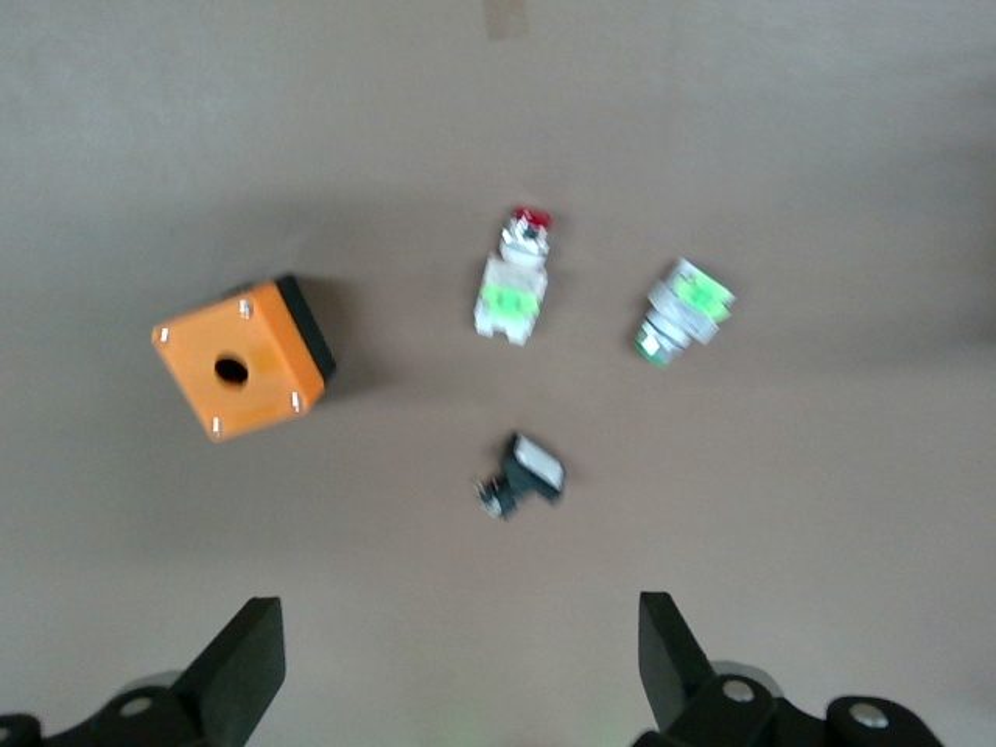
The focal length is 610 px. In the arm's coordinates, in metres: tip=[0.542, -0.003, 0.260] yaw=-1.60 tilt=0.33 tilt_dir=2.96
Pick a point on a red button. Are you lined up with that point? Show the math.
Red button: pixel (512, 280)
Where the gripper would land: (504, 320)
Error right in the image ≈ 0.006 m
Error up in the image ≈ 0.027 m
Image right, in the arm's axes = (cos(yaw), sin(yaw)) = (cos(-1.60), sin(-1.60)) = (-0.029, -1.000)
Image up, in the arm's axes = (-sin(yaw), cos(yaw)) = (1.000, -0.029)
Move = error right · image right + error up · image up = 0.006 · (-0.029, -1.000) + 0.027 · (1.000, -0.029) = (0.027, -0.007) m
Goal = tip + move = (0.542, -0.003) + (0.027, -0.007) = (0.569, -0.010) m
Length of the move = √(0.027² + (-0.007)²) = 0.028 m
Lined up (within 0.02 m)? 0.028 ≥ 0.02, so no
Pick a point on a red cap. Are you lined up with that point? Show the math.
Red cap: pixel (533, 218)
Where the gripper would land: (504, 320)
Error right in the image ≈ 0.019 m
Error up in the image ≈ 0.064 m
Image right, in the arm's axes = (cos(yaw), sin(yaw)) = (cos(-1.60), sin(-1.60)) = (-0.029, -1.000)
Image up, in the arm's axes = (-sin(yaw), cos(yaw)) = (1.000, -0.029)
Move = error right · image right + error up · image up = 0.019 · (-0.029, -1.000) + 0.064 · (1.000, -0.029) = (0.063, -0.021) m
Goal = tip + move = (0.542, -0.003) + (0.063, -0.021) = (0.605, -0.024) m
Length of the move = √(0.063² + (-0.021)²) = 0.066 m
Lined up (within 0.02 m)? 0.066 ≥ 0.02, so no
